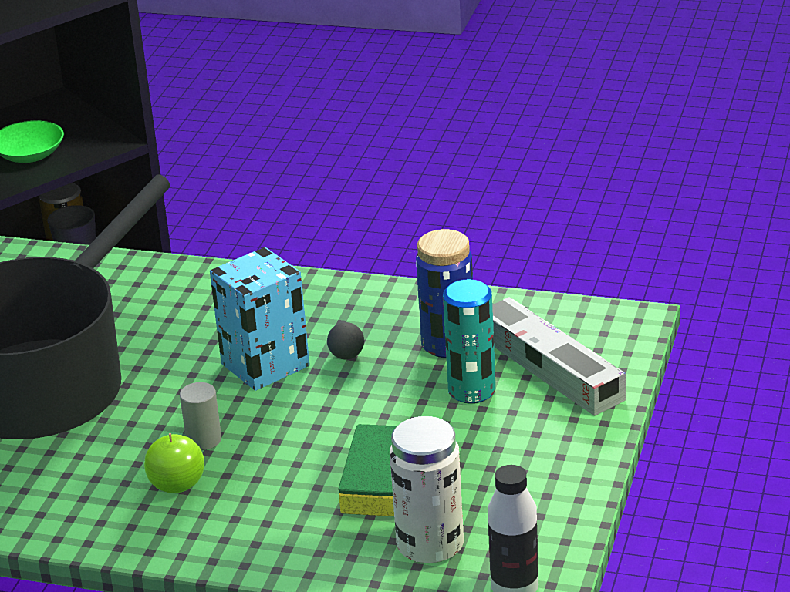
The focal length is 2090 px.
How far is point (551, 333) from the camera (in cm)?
235.2
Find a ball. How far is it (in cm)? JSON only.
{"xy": [346, 341], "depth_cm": 237.2}
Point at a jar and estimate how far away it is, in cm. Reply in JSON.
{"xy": [427, 489], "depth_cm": 203.0}
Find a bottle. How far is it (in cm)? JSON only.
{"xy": [512, 533], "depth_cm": 198.9}
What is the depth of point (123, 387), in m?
2.378
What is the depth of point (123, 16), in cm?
333.9
